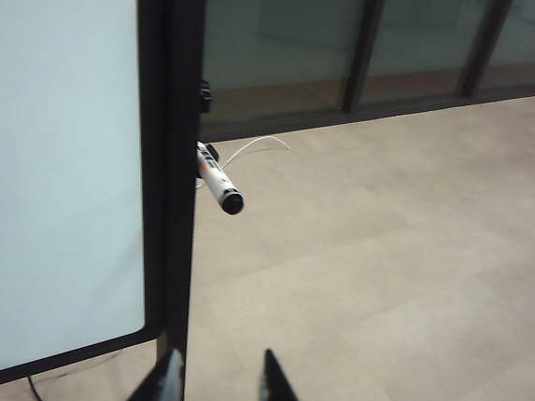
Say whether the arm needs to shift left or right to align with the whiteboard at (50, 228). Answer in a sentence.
Aligning the TCP with the whiteboard at (50, 228) requires a shift to the left.

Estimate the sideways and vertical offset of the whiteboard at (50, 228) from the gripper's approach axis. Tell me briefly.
It's 0.138m left and 0.093m down in the gripper's frame.

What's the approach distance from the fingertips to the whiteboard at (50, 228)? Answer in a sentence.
The forward offset of the whiteboard at (50, 228) from the gripper's fingertips along the gripper's axis is 0.170m.

